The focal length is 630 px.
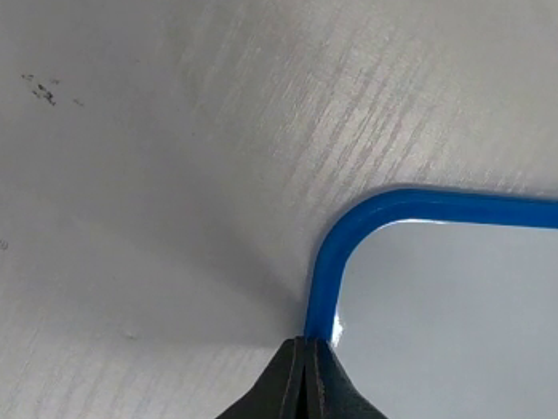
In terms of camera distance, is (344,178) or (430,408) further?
(430,408)

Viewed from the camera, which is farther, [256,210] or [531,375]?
[531,375]

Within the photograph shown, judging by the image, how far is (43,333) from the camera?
5.56 inches

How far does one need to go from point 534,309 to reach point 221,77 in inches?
3.86

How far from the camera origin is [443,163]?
0.142 meters

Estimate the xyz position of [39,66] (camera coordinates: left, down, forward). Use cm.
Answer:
(4.5, -2.7, 12.4)

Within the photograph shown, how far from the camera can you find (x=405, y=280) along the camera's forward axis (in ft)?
0.493

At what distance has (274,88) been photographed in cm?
13.1

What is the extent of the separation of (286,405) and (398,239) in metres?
0.061

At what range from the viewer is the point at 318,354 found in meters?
0.128

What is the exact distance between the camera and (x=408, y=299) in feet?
0.499

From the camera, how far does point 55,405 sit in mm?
148

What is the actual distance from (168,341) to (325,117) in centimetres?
6.3

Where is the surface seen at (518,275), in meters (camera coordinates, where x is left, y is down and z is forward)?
(-0.061, 0.017, 0.154)

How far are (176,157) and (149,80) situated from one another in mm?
16

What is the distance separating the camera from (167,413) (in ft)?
0.502

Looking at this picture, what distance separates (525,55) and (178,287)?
91mm

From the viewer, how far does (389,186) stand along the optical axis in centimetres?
14.2

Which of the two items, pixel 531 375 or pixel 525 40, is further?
pixel 531 375

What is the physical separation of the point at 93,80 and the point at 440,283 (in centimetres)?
9.0

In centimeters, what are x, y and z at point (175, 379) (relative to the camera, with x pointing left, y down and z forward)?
(2.5, 4.1, 15.0)
